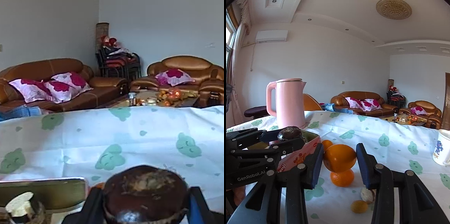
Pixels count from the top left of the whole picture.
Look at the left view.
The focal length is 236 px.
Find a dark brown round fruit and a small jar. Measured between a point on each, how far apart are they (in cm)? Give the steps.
Dark brown round fruit: pixel (145, 202), depth ≈ 9.9 cm
Small jar: pixel (25, 213), depth ≈ 20.2 cm
Difference across the image ≈ 12.8 cm
Depth difference = 20.2 − 9.9 = 10.3 cm
Distance = √(difference across the image² + depth difference²) = √(12.8² + 10.3²) = 16.4 cm
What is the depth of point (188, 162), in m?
0.39
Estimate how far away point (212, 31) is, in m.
3.94
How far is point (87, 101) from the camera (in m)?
2.68
